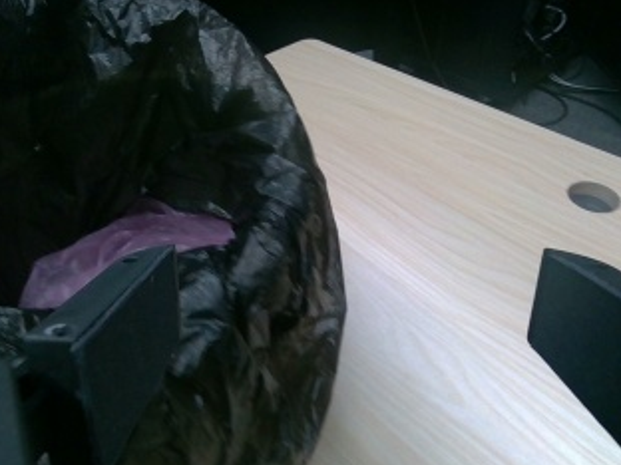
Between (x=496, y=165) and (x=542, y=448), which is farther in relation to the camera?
(x=496, y=165)

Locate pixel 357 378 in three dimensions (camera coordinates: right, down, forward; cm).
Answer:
(3.6, 11.2, 33.1)

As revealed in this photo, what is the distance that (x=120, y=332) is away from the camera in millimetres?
63

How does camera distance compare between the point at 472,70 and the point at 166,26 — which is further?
the point at 472,70

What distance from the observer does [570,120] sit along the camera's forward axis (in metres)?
1.716

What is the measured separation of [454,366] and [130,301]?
31.5 centimetres

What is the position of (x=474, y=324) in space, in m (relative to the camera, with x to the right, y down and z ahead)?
(0.136, 0.076, 0.356)

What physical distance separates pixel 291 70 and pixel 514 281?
48.3cm

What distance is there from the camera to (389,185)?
18.93 inches

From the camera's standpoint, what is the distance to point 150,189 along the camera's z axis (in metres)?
0.288

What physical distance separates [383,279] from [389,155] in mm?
185

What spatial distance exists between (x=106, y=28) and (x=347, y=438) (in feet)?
1.001

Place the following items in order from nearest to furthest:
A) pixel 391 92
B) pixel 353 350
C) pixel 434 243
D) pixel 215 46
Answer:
pixel 215 46, pixel 353 350, pixel 434 243, pixel 391 92

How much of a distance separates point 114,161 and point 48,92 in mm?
54

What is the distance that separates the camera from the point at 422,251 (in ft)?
1.356

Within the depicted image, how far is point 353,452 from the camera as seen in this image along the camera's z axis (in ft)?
0.970

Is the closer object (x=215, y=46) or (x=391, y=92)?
(x=215, y=46)

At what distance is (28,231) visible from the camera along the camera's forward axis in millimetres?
287

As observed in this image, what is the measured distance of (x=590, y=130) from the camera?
166.7cm

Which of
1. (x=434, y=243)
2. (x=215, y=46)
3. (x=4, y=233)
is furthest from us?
(x=434, y=243)

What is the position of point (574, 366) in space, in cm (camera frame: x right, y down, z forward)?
(5.2, 2.7, 8.5)

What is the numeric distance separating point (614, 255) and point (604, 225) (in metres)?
0.039

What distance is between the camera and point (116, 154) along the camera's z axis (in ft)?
0.923
